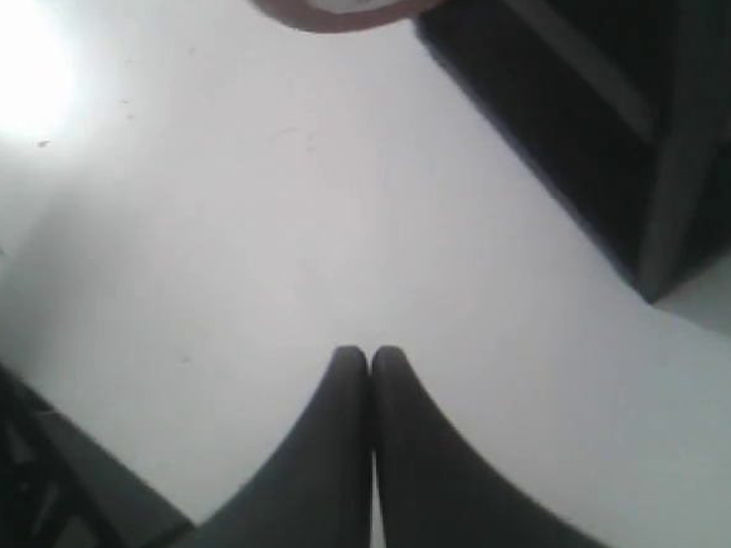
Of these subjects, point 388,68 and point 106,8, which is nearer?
point 388,68

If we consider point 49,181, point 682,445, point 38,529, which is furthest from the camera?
point 49,181

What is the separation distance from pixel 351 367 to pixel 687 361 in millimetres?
259

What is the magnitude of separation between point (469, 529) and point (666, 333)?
0.295 meters

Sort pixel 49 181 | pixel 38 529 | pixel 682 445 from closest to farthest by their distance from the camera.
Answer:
pixel 682 445
pixel 38 529
pixel 49 181

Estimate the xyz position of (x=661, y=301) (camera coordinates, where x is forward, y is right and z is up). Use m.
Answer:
(0.330, 0.155, -0.014)

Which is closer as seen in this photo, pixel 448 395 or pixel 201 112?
pixel 448 395

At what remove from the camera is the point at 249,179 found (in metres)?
0.442

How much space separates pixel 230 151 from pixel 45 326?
18.3cm

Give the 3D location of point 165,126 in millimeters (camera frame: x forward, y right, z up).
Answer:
(488, -159, 117)

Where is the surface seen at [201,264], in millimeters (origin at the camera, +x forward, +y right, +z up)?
(426, -113, 7)

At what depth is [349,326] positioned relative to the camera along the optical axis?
375 millimetres

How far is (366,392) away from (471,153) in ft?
1.024

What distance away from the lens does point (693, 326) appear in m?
0.322

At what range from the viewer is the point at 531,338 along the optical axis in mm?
346

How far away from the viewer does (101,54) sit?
54.5cm

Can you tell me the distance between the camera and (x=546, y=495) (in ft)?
1.022

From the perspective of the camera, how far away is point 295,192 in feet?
1.393

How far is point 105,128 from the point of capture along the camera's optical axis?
1.669 feet

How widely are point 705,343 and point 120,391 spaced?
34.4 centimetres

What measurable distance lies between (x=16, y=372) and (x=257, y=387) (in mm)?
190

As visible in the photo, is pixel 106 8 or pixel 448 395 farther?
pixel 106 8

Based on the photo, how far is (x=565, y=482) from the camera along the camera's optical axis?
0.311m
